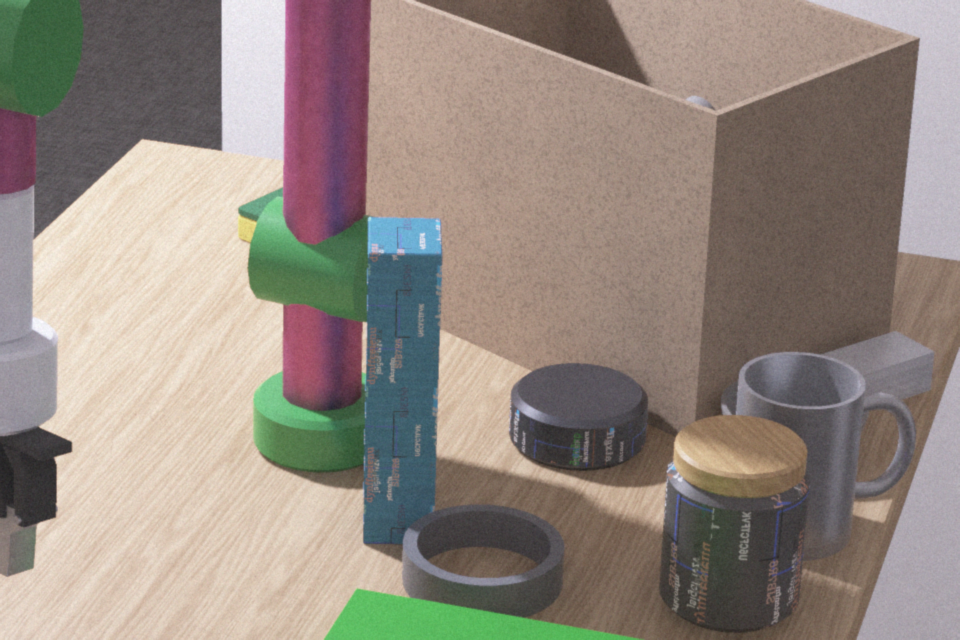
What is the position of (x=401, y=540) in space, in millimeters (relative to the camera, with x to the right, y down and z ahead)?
(-45, 128, 1737)

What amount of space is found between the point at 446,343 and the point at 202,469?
234 mm

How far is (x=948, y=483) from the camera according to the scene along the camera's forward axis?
2426mm

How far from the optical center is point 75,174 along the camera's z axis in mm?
3938

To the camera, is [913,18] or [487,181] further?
[913,18]

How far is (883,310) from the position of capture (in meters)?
1.974

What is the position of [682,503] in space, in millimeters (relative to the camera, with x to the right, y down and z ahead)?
(111, 100, 1640)

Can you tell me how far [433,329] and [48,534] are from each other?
0.260 meters

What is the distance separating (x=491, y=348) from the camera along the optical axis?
1968 millimetres

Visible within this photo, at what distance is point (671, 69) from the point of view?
2.050m

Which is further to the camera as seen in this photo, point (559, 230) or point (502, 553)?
point (559, 230)

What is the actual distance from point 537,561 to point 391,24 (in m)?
0.407

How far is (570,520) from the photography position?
1771 mm

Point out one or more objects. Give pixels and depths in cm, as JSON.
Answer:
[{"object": "box", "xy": [401, 375], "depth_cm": 169.1}]

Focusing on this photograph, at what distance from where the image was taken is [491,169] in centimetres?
191.7

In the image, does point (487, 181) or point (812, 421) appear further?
point (487, 181)

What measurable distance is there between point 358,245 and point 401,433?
12.2 cm

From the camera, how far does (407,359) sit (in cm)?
168.7
